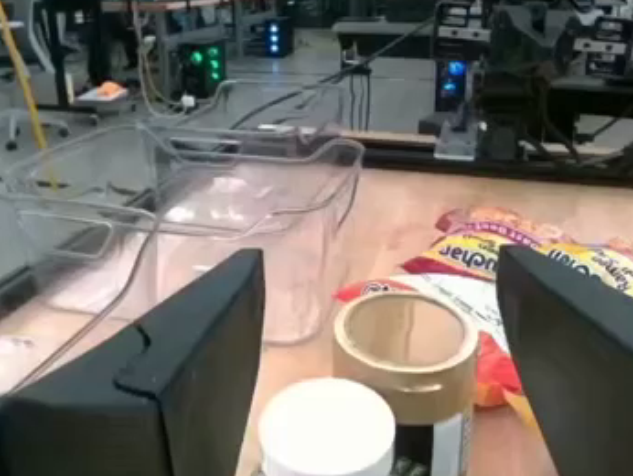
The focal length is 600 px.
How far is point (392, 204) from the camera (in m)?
0.660
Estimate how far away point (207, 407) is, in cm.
7.3
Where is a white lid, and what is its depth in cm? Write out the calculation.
Pixel: (326, 420)
Opposite edges: (258, 431), (394, 431)
Size in the image = 394 - 258 = 136 px
True size ~ 4.3 cm
Depth = focal length * true size / size in the image = 600 * 4.3 / 136 = 19.0 cm
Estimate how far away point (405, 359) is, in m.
0.248
